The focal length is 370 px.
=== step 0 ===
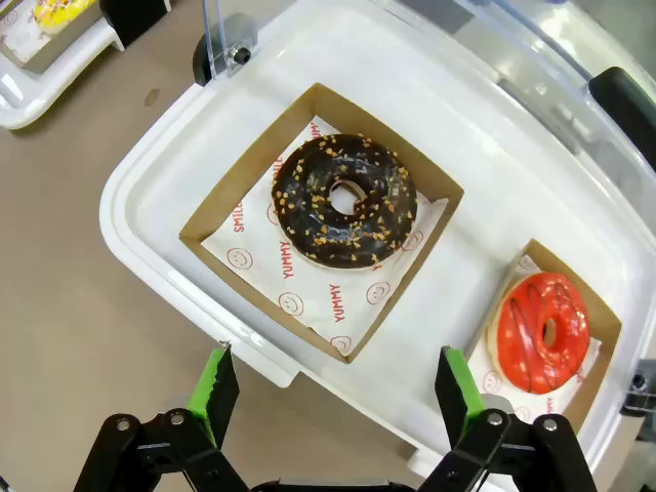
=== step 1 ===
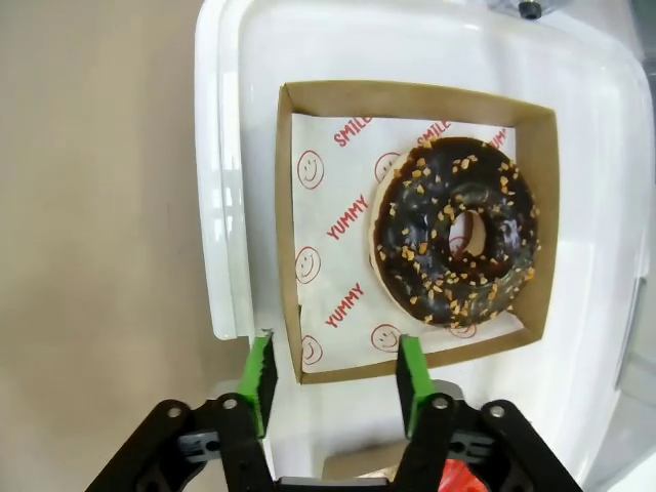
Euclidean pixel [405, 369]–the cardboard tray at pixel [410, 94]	11.4 centimeters
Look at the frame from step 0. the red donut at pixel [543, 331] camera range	24.0 centimeters
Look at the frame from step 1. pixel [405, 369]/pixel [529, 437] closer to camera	pixel [529, 437]
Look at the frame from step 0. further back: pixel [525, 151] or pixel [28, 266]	pixel [525, 151]
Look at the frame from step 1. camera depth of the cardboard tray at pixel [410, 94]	15.0 centimeters
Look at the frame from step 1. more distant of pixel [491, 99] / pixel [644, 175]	pixel [644, 175]
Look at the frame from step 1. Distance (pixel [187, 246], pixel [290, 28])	11.5 centimeters
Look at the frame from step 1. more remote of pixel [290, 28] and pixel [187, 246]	pixel [187, 246]
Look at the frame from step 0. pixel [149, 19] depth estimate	25.8 centimeters
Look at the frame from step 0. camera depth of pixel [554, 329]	24.2 centimeters
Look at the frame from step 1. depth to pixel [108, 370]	17.7 centimeters
